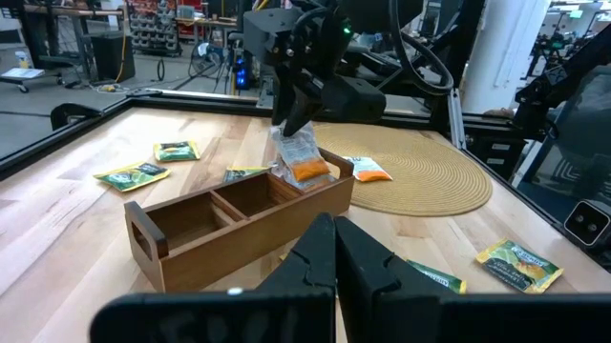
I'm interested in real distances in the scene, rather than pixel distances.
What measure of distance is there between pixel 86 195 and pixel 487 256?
18.76 inches

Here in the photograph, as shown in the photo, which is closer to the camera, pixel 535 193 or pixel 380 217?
pixel 380 217

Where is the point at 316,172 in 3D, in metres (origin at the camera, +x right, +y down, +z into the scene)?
(0.010, -0.003, 0.376)

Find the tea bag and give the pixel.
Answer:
[301,163]

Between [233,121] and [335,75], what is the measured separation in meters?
0.429

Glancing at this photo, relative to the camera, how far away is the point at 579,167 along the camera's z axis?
0.758 meters

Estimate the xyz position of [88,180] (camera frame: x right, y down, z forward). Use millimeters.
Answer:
(-292, 7, 407)

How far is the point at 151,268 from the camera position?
0.833ft

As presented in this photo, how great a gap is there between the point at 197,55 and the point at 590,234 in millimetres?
4005

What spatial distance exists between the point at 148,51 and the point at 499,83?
12.829ft

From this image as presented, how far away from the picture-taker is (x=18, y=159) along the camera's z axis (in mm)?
418

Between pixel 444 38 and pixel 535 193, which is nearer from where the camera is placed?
pixel 444 38

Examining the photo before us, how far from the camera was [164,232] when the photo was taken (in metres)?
0.312

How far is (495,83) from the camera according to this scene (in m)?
3.035

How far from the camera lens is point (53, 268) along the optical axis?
10.76 inches

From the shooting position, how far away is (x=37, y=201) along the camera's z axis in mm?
357

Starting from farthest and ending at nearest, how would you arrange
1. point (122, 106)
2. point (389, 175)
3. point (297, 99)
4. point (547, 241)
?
point (122, 106), point (389, 175), point (547, 241), point (297, 99)

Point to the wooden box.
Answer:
(234, 221)

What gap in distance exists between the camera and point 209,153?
1.700 feet
